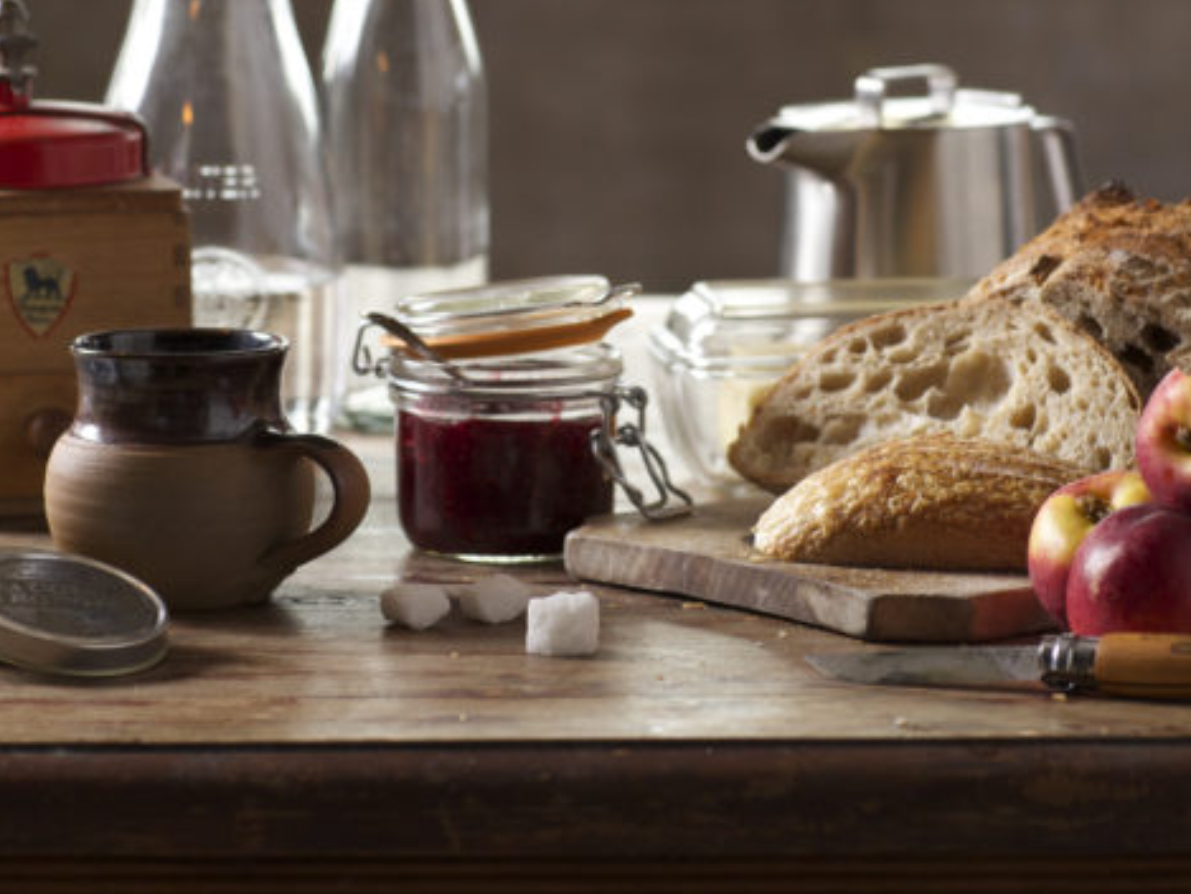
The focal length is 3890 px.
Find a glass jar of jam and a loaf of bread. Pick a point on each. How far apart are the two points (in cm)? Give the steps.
Glass jar of jam: pixel (511, 417), depth ~ 133.8 cm
Loaf of bread: pixel (945, 392), depth ~ 140.8 cm
Gap across the image ~ 15.6 cm
Depth gap = 140.8 - 133.8 = 7.0 cm
Straight-line distance = sqrt(gap across the image**2 + depth gap**2) = sqrt(15.6**2 + 7.0**2) = 17.1 cm
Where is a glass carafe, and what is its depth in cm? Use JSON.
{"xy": [227, 44], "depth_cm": 153.3}
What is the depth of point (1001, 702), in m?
1.176
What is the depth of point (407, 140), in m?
1.596
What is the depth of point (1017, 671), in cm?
119.0
